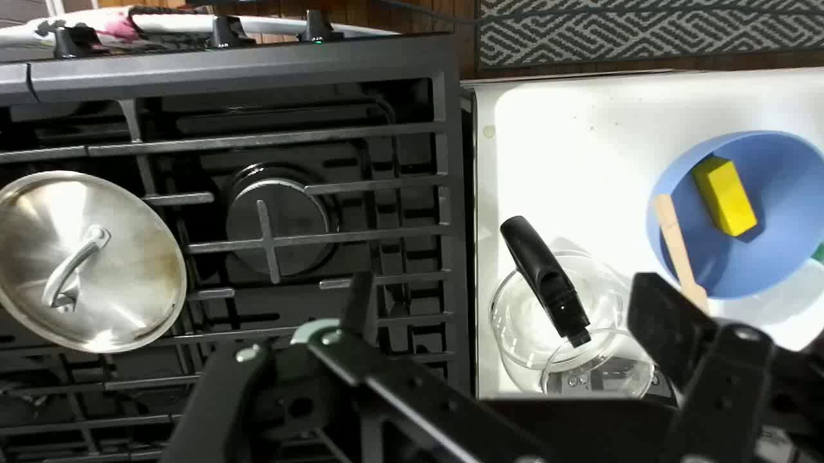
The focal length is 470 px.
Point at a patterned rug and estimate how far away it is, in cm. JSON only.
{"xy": [651, 31], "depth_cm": 125.9}
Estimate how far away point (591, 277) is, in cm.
51.1
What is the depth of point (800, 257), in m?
0.490
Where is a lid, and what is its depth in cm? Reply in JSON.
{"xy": [129, 263], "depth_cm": 46.0}
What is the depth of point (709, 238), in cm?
51.2
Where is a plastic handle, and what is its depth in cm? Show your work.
Pixel: (543, 276)
Edge pixels: (507, 219), (587, 342)
Apparent span = sqrt((587 - 507)^2 + (342 - 219)^2) = 147 px
True span: about 13.2 cm
Distance from the camera = focal length * true span / apparent span = 470 * 13.2 / 147 = 42.2 cm
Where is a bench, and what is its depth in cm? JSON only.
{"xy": [547, 154], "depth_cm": 47.6}
